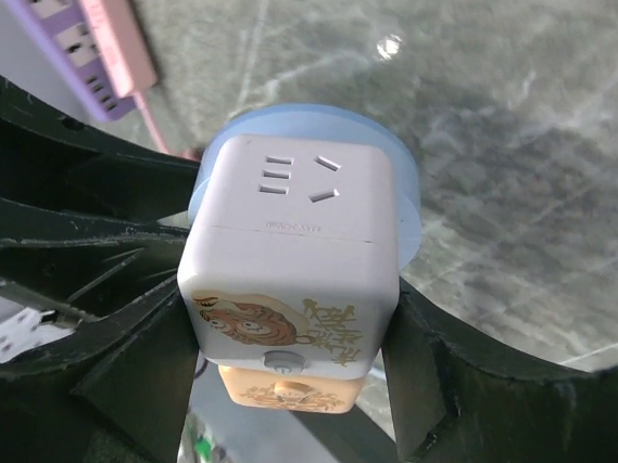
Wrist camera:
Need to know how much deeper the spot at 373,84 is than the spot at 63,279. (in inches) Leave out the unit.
2.5
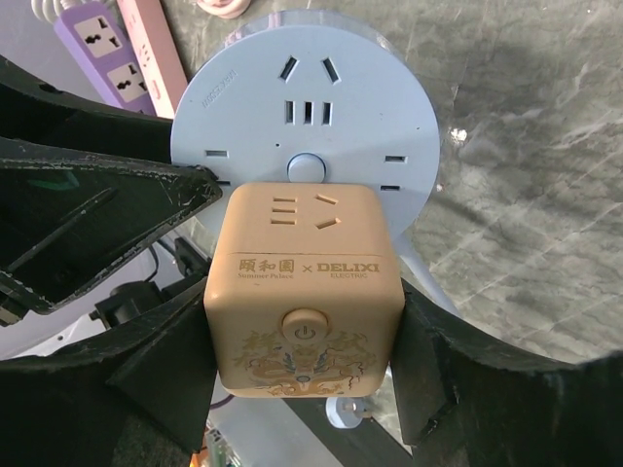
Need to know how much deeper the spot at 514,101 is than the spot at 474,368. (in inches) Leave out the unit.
4.9
